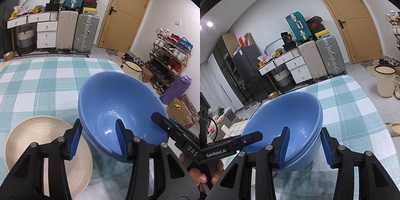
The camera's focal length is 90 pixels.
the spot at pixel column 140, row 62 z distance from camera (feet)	6.6
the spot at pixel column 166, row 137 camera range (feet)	0.4
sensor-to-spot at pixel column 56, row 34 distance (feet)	4.2
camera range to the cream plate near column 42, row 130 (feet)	0.7
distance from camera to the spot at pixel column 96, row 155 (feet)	0.8
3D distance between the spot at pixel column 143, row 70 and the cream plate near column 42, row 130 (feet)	5.9
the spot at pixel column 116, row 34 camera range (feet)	6.8
